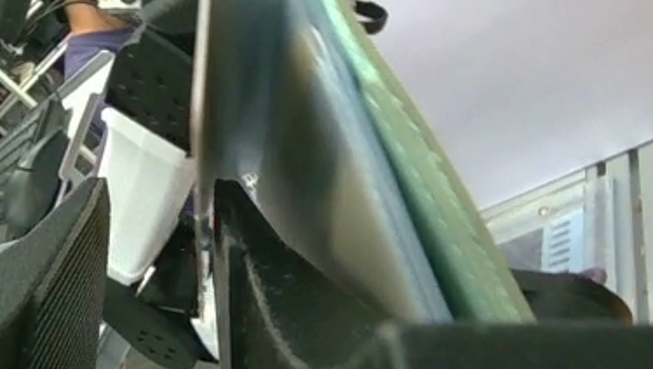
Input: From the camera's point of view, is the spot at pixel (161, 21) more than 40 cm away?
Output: No
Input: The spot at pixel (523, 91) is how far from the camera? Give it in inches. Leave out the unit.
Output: 27.9
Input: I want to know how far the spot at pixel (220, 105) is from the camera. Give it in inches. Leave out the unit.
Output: 5.1
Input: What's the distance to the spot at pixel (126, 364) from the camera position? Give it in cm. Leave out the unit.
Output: 351.8
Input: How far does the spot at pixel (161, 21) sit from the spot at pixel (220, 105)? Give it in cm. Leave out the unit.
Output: 9.5
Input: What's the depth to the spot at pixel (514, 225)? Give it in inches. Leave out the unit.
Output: 29.9
